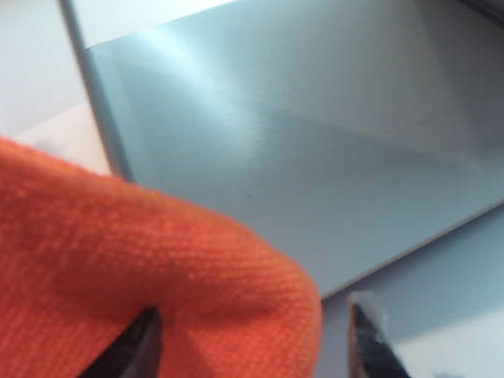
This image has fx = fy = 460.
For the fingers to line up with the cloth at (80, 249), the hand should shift 0.035 meters left.
